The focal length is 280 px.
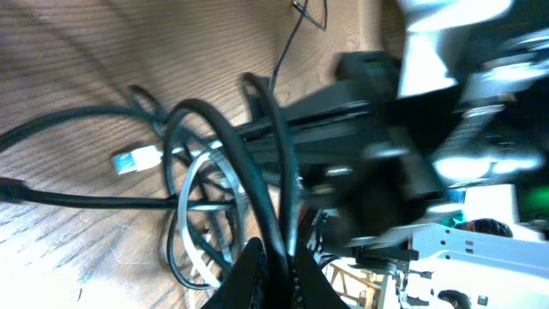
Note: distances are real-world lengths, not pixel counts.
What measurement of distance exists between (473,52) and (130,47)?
0.193 m

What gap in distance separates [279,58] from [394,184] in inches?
11.39

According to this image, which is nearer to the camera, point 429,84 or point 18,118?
point 429,84

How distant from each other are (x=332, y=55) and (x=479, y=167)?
1.662ft

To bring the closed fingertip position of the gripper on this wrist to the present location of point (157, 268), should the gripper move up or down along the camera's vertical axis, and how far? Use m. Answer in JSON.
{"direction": "down", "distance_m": 0.054}

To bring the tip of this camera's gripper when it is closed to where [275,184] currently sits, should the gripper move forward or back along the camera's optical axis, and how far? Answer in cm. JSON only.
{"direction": "forward", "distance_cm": 5.7}

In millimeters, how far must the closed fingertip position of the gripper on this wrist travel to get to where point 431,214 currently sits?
70

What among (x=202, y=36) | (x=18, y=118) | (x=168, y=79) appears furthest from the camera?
(x=202, y=36)

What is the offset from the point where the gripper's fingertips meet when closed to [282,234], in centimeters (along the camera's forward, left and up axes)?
(-1.8, -0.3, 1.2)

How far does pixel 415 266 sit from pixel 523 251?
0.396 feet

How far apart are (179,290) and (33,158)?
15.4 centimetres

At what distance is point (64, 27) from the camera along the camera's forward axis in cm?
15.2

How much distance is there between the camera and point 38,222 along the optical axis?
5.70 inches

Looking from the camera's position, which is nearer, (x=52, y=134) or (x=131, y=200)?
(x=52, y=134)

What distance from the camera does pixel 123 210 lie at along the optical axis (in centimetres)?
18.7

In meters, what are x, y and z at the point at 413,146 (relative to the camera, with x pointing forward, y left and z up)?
(0.126, -0.062, 0.004)

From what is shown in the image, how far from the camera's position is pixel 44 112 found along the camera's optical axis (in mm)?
145

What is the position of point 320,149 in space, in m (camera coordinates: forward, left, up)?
(0.123, -0.019, 0.002)

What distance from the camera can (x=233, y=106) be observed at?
293mm

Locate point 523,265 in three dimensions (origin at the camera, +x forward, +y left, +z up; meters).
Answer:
(0.320, -0.287, -0.128)

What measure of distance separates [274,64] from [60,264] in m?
0.305

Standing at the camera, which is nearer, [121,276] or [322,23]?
[121,276]

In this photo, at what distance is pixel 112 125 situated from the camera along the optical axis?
7.02 inches

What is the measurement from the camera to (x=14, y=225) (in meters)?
0.136

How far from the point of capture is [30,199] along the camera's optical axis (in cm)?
14.2

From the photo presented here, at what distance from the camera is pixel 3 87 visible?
0.131 metres

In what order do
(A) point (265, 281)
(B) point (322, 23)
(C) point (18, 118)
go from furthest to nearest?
(B) point (322, 23)
(C) point (18, 118)
(A) point (265, 281)
